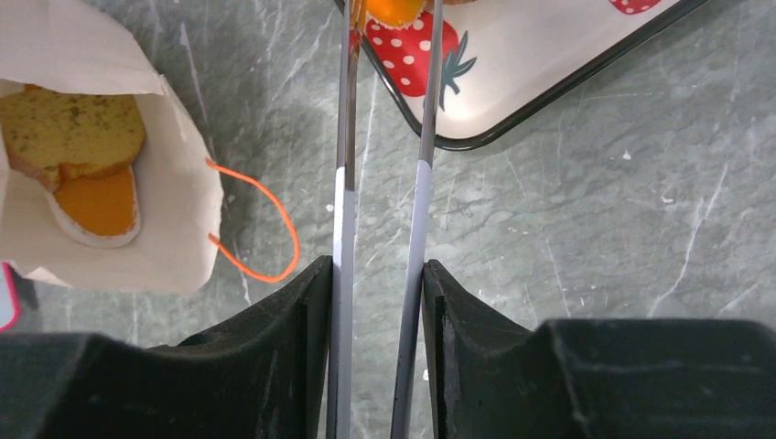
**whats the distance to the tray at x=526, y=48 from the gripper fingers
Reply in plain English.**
Something like 0.195m.

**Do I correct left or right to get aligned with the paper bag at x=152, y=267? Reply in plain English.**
My answer: left.

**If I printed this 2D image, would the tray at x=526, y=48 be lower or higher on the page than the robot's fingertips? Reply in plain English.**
In the 2D image, the tray at x=526, y=48 appears higher than the robot's fingertips.

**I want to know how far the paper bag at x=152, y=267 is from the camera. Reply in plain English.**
I'd estimate 0.363m.

